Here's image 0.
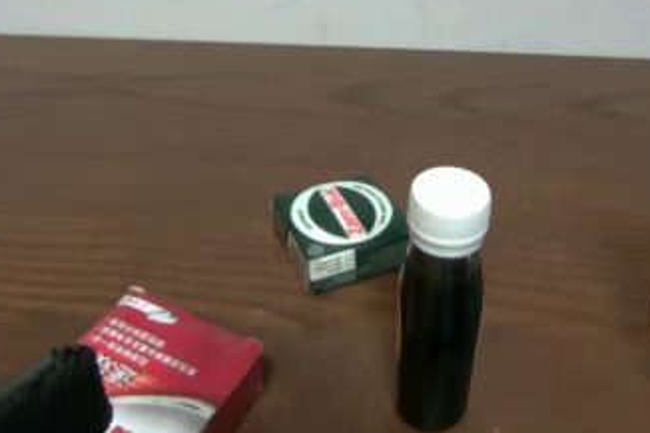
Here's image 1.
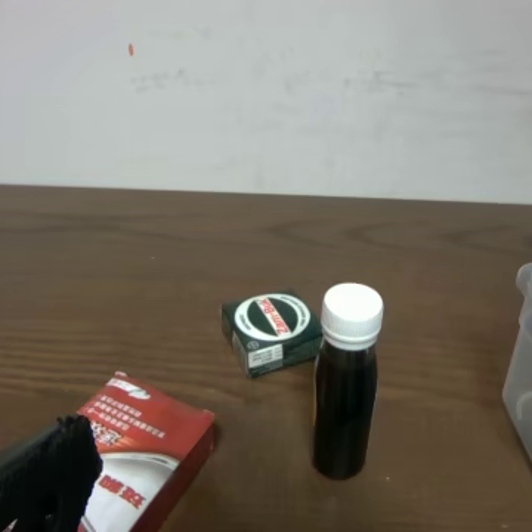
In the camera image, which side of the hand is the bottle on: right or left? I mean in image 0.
right

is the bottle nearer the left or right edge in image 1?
right

